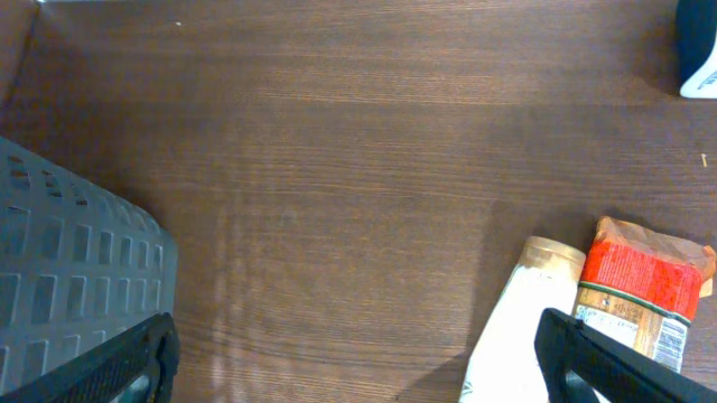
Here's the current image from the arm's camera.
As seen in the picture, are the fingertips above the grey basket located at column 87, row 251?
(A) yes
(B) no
B
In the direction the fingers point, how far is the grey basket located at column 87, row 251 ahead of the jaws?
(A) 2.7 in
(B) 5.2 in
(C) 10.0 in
B
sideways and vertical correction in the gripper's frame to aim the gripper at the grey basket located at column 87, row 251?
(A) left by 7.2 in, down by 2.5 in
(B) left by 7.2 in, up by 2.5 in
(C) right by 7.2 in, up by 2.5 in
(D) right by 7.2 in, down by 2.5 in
A
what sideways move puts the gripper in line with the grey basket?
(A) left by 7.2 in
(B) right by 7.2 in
A
